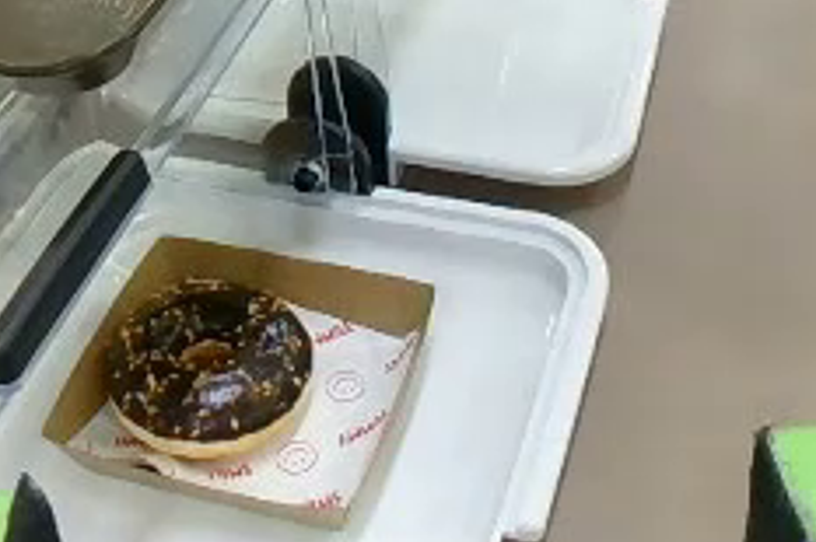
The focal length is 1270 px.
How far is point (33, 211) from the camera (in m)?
0.428
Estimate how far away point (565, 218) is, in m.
0.647
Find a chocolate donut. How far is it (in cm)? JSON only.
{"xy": [211, 361], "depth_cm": 55.5}
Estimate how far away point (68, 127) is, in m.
0.459
